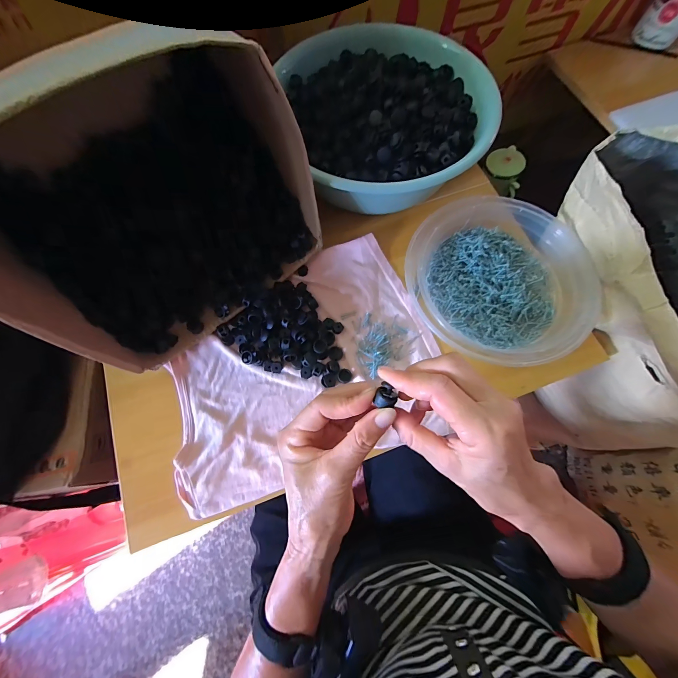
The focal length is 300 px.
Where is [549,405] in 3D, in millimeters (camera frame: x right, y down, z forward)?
(351, 110, 492)

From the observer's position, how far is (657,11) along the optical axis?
54.9 cm

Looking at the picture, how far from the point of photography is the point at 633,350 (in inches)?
14.35

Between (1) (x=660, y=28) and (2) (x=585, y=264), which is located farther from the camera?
(1) (x=660, y=28)

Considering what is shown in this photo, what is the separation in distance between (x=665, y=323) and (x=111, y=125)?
60.0 cm

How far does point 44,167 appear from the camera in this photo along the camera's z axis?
0.932ft

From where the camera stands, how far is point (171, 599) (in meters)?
0.72

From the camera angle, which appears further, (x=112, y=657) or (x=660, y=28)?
(x=112, y=657)

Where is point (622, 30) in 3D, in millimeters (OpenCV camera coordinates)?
(577, -627, 600)

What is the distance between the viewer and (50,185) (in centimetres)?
29.0

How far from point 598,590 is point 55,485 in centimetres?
57.8

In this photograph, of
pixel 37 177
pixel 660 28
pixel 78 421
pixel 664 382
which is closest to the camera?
pixel 37 177

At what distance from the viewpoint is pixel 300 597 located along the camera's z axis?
0.22 m

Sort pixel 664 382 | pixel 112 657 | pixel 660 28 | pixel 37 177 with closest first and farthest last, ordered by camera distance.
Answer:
pixel 37 177, pixel 664 382, pixel 660 28, pixel 112 657

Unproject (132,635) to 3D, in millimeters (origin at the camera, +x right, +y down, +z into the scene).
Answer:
(-487, 700, 697)

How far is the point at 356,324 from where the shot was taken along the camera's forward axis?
14.91 inches

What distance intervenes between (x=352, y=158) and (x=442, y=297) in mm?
200

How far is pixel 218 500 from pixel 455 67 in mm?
629

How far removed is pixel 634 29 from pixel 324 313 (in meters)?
0.88

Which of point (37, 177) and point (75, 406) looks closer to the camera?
point (37, 177)

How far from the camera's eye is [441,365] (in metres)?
0.20

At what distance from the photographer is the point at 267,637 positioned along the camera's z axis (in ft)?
0.76

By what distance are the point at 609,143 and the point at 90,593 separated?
129.2cm
